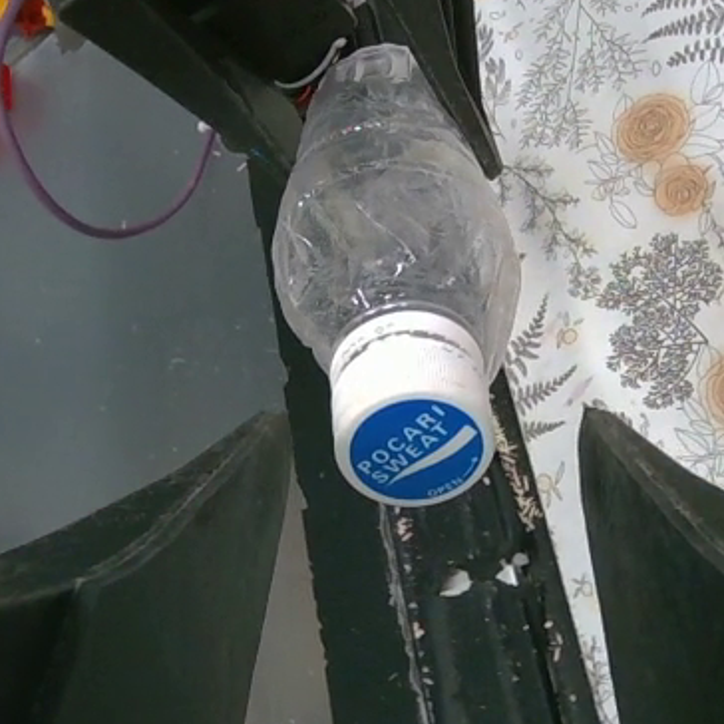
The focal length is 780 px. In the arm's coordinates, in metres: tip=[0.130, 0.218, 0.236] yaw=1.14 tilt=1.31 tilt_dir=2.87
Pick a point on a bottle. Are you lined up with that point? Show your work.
Bottle: at (394, 255)
Going straight down, the gripper lands at: (435, 425)
Error right in the picture ~ -0.012 m
Error up in the picture ~ 0.040 m
Picture right, in the arm's axes = (cos(yaw), sin(yaw)) = (cos(1.14), sin(1.14)) = (0.418, 0.909)
Picture up, in the arm's axes = (-sin(yaw), cos(yaw)) = (-0.909, 0.418)
Move = error right * picture right + error up * picture up = -0.012 * (0.418, 0.909) + 0.040 * (-0.909, 0.418) = (-0.041, 0.006) m
Goal = tip + move = (0.130, 0.218) + (-0.041, 0.006) = (0.089, 0.224) m
Length of the move = sqrt((-0.041)**2 + 0.006**2) = 0.041 m
Lined up (within 0.02 m)? 0.041 >= 0.02, so no
